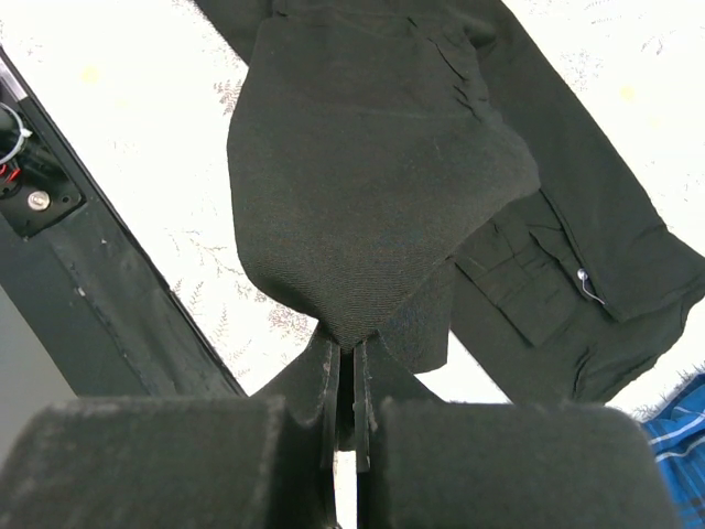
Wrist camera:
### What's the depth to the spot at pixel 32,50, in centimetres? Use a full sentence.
The distance between the lens and the spot at pixel 32,50 is 43.7 centimetres.

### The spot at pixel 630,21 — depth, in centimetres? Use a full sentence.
In camera coordinates, the spot at pixel 630,21 has a depth of 49.0 centimetres.

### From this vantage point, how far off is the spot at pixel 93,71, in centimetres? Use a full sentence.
The estimated depth of the spot at pixel 93,71 from the camera is 43.8 centimetres.

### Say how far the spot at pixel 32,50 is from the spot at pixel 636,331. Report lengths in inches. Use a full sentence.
The distance from the spot at pixel 32,50 to the spot at pixel 636,331 is 26.7 inches.

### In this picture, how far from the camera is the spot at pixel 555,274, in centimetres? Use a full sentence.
The estimated depth of the spot at pixel 555,274 from the camera is 43.5 centimetres.

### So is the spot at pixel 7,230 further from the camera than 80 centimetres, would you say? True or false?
false

